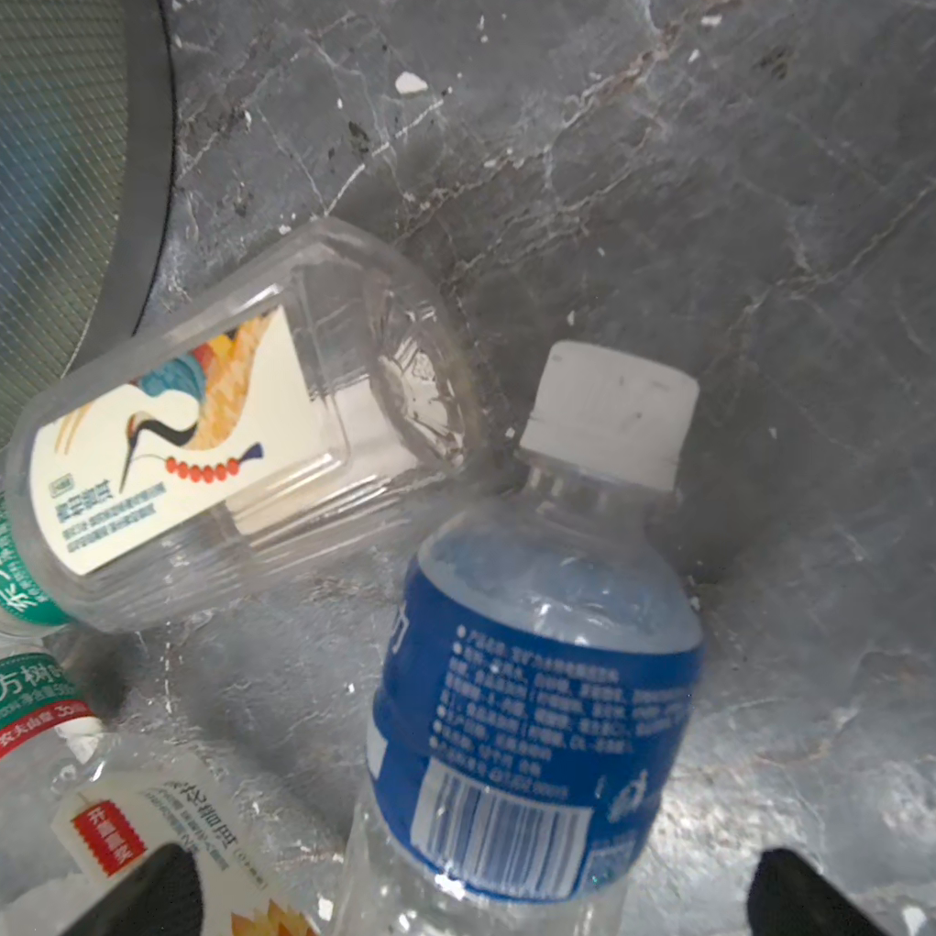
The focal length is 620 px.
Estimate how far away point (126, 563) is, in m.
0.133
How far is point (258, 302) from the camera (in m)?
0.114
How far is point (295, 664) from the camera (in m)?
0.191
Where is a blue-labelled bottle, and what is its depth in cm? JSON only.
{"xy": [544, 649], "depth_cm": 9.9}
